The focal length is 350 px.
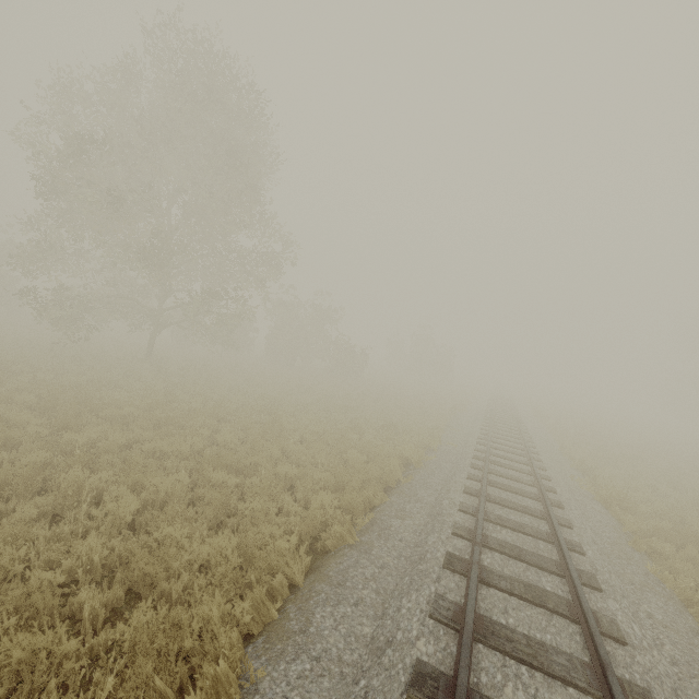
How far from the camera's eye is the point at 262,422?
539 inches

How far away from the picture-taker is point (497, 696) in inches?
145

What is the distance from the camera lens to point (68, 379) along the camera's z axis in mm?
13297

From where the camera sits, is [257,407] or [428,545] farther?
[257,407]

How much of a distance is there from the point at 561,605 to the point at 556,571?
0.99 m

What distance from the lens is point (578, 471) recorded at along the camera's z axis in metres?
14.4

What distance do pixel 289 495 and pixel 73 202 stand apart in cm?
1818

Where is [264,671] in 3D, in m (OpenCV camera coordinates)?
(-0.89, 3.39, 3.68)

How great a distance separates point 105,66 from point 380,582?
2259 cm

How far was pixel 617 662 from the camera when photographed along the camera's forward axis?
4453 millimetres

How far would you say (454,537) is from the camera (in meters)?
6.74

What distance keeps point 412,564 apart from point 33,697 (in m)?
4.79

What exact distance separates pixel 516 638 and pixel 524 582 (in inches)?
55.2

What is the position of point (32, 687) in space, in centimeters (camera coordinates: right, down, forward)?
(-312, 332, 344)

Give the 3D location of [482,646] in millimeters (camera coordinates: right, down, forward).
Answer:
(1631, 3646, 4297)

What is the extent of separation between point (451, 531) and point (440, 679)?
3482mm

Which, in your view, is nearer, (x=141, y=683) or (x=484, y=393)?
(x=141, y=683)

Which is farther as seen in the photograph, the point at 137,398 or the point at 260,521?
the point at 137,398

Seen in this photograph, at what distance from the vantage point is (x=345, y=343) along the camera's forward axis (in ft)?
101

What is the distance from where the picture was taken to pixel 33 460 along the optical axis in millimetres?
7016

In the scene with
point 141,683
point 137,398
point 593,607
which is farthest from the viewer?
point 137,398

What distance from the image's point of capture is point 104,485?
6.88 metres

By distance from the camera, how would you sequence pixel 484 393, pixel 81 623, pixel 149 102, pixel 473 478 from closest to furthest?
pixel 81 623 < pixel 473 478 < pixel 149 102 < pixel 484 393
